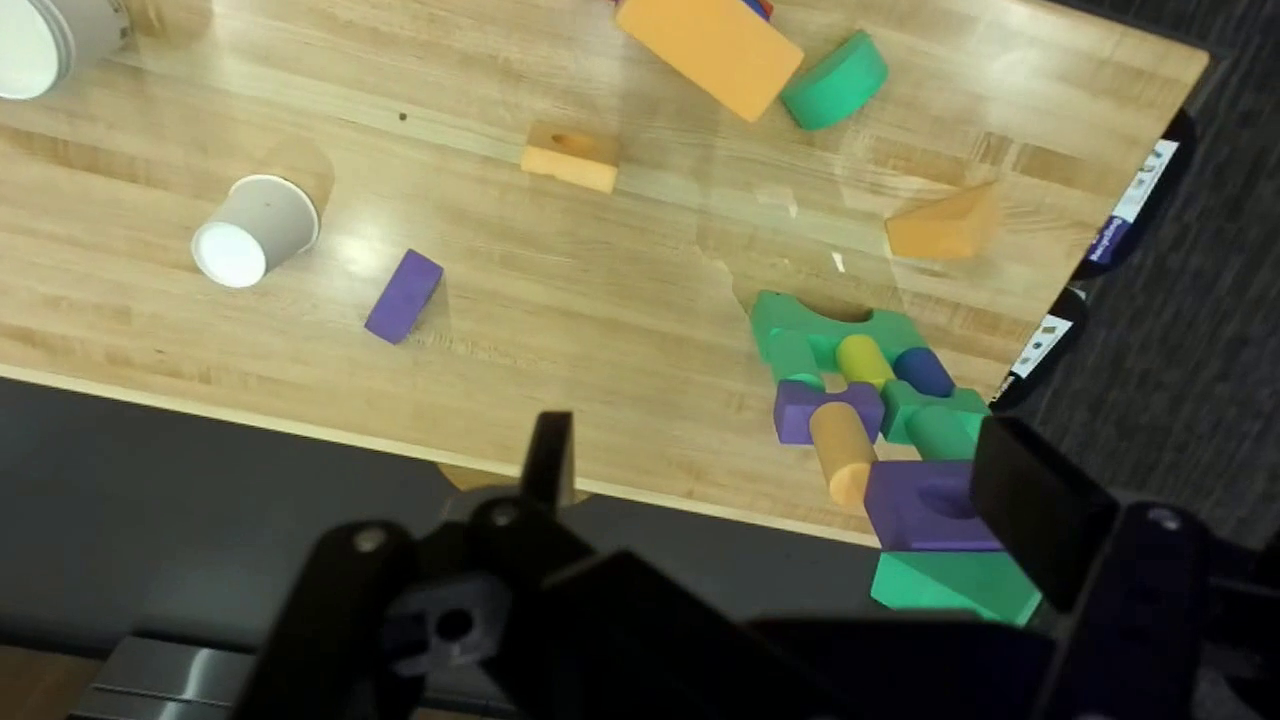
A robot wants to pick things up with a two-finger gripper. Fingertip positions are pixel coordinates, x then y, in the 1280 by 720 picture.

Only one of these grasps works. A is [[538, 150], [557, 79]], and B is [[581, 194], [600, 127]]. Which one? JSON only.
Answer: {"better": "B", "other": "finger_hits_object"}

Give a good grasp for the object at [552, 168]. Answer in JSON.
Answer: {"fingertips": [[544, 190], [597, 118]]}

